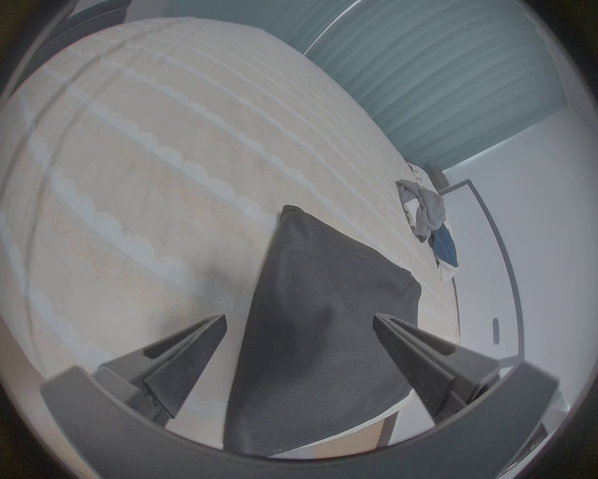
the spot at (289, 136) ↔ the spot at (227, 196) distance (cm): 15
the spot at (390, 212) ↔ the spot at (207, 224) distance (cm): 40
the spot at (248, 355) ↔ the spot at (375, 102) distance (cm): 167
